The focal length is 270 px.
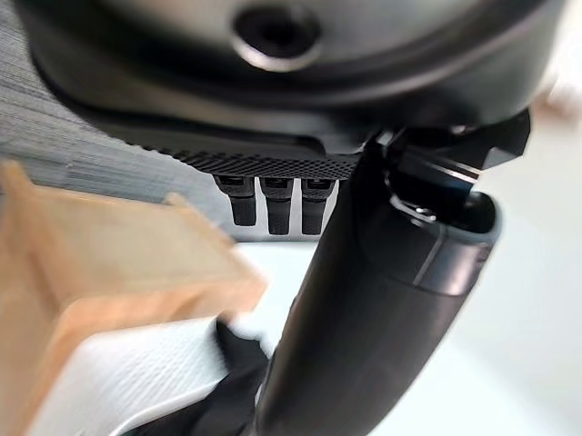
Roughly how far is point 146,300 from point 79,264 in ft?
0.340

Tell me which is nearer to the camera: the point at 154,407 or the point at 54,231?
the point at 154,407

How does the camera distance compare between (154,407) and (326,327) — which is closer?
(326,327)

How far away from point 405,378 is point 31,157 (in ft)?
2.366

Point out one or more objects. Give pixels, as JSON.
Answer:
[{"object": "box", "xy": [110, 263]}, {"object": "basket wall", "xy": [128, 372]}, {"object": "black cloth", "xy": [237, 359]}]

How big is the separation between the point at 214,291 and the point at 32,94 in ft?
1.526

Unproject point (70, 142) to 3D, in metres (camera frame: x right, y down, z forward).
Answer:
(-0.464, -0.172, 0.547)

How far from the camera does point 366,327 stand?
0.202ft

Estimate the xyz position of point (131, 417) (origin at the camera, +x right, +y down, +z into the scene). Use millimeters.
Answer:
(-193, 211, 307)

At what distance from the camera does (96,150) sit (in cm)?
58.5

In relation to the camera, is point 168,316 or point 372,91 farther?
point 168,316

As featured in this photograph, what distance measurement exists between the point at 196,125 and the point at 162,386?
40.2 centimetres

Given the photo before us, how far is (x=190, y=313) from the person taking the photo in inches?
18.91

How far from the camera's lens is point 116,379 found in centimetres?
33.4

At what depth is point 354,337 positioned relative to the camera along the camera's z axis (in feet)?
0.207

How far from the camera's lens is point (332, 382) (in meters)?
0.069

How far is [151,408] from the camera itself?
325mm

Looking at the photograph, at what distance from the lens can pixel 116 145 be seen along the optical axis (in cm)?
60.5
